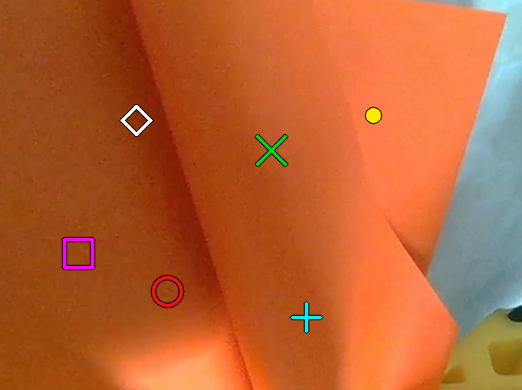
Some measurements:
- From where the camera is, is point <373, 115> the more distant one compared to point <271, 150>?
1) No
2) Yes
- 2)
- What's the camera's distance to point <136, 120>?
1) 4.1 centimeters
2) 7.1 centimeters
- 2)
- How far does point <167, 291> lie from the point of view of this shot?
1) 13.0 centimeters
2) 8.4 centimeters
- 2)
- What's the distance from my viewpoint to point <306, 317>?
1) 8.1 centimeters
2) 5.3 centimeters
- 1)
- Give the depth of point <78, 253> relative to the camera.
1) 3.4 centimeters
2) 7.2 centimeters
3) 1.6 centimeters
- 2)
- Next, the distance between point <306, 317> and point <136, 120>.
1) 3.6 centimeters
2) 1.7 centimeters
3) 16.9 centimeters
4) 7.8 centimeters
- 1)
